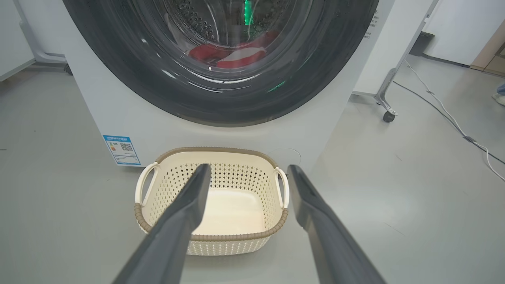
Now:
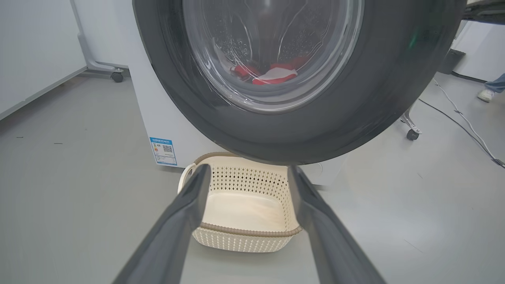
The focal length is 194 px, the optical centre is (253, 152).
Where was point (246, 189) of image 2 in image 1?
[221, 186]
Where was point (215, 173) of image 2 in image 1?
[184, 171]
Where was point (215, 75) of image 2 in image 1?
[172, 57]
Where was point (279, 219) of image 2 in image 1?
[258, 215]
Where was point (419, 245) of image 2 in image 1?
[401, 228]
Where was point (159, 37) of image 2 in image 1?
[92, 10]
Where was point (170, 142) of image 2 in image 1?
[128, 139]
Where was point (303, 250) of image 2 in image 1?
[284, 246]
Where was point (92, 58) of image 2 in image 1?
[40, 49]
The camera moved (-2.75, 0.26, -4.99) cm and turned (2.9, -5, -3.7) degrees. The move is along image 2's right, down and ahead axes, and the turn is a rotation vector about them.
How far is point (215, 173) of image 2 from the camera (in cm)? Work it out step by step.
Same point in image 1: (184, 171)
Lens distortion: small
Without the rotation = (184, 171) rotated by (-2.9, 5, 3.7) degrees = (201, 176)
Disparity in x = 201 - 215 = -14 px
Pixels from centre = 201 - 253 = -52 px
Depth = (focal length × move right - pixels from centre × move ahead) / disparity = (194 × (-2.75) - (-52) × (-4.99)) / (-14) = (-533.5 - 259.48) / (-14) = -792.98 / (-14) = 56.6 cm
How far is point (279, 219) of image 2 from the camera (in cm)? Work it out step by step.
Same point in image 1: (258, 215)
Lens distortion: small
Without the rotation = (258, 215) rotated by (-2.9, 5, 3.7) degrees = (271, 227)
Disparity in x = 271 - 279 = -8 px, too small to triangulate
Estimated depth ≈ 55.3 cm
